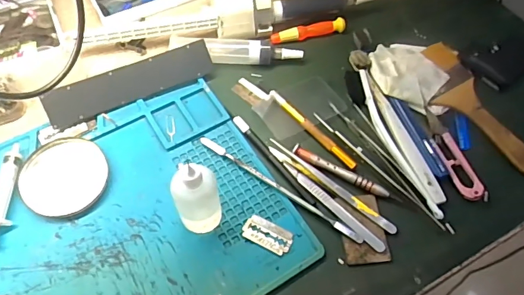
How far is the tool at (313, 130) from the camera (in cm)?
42.4
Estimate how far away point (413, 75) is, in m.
0.449
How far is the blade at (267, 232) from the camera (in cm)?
36.7
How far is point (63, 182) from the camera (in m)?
0.387
